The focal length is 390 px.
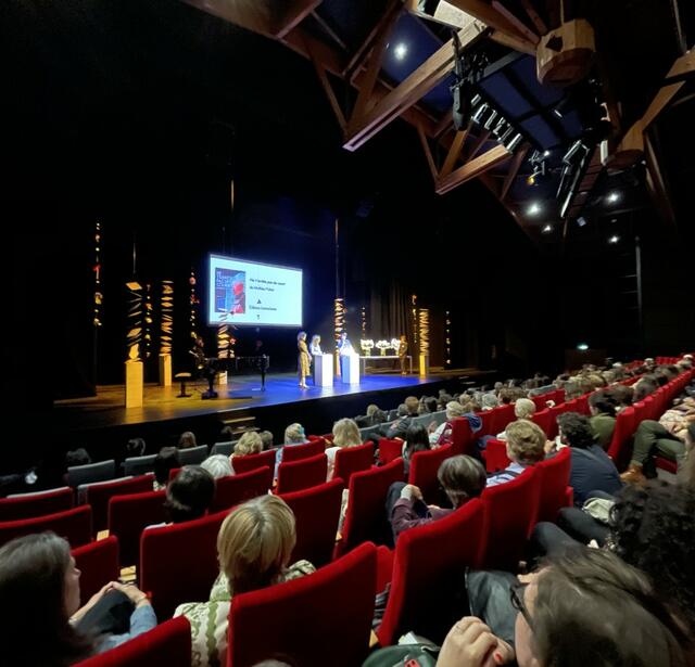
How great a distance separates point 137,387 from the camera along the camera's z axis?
6543 millimetres

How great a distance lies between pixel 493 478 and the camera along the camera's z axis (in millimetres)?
2283

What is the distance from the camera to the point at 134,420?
517 centimetres

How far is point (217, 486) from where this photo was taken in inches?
89.4

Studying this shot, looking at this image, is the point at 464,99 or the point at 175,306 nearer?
the point at 464,99

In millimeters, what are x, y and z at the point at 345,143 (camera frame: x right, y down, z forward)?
(-31, -3567, 7270)

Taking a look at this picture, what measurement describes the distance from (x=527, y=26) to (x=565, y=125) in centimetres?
156

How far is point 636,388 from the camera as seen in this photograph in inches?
190

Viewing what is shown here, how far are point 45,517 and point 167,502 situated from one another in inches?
21.0

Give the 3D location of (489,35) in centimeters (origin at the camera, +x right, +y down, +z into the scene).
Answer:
(162, -341, 443)

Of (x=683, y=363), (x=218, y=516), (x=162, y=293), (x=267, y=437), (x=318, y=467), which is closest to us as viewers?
(x=218, y=516)

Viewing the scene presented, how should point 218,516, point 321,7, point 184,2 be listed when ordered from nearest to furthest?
1. point 218,516
2. point 184,2
3. point 321,7

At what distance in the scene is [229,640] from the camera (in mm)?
853

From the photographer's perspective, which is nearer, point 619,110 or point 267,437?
point 267,437

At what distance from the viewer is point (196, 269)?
10.5m

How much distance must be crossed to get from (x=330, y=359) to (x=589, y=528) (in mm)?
7860

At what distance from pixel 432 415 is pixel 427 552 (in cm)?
366

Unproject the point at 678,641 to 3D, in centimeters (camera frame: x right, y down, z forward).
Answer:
(47, 44, 55)

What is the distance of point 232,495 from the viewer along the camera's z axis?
2.33 meters

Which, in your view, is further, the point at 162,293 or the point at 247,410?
the point at 162,293

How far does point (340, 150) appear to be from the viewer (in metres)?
7.87

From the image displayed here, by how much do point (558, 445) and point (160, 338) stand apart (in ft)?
32.3

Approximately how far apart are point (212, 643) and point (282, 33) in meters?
6.58
